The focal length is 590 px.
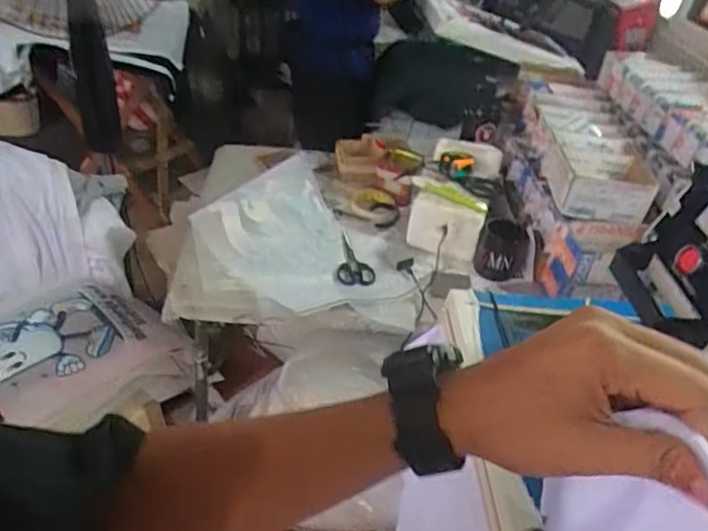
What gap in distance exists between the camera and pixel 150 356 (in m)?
1.16

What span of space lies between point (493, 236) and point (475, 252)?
4.8cm

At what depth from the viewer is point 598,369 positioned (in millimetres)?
248

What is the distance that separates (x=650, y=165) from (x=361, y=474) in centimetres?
106.9

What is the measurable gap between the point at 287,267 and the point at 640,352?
0.95 metres

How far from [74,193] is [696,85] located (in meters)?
1.33

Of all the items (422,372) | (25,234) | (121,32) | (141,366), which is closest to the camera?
(422,372)

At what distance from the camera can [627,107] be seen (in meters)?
1.28

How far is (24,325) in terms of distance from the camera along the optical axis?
1163 millimetres

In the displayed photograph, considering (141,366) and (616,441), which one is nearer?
(616,441)

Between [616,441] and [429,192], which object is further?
[429,192]

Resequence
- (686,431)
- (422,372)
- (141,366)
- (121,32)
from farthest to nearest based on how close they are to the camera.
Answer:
(121,32) > (141,366) > (422,372) > (686,431)

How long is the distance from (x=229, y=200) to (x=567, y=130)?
73.0cm

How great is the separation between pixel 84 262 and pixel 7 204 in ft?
0.63

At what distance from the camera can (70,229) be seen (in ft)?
4.25

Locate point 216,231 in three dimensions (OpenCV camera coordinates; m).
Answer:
(-0.279, -0.070, 1.185)

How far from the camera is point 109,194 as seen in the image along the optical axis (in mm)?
1377

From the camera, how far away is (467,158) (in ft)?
3.85

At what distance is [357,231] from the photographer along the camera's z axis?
49.57 inches

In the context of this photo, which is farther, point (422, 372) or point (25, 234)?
point (25, 234)

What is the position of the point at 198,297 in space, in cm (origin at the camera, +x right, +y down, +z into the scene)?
(-27.0, 5.6, 101.7)

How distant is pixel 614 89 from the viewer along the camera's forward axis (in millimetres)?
1296

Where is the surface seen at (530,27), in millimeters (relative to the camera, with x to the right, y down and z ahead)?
(582, -785, 1932)
